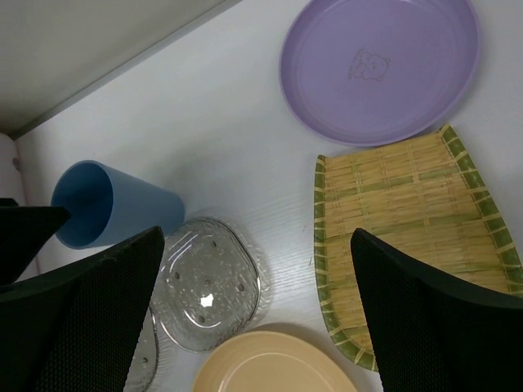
Sharing only one half of the picture, left or right, which half would mostly leave out the woven plate at 417,192?
left
Quick one, camera's view: which side of the blue cup at 115,193 is farther from the gripper, left or right?
left
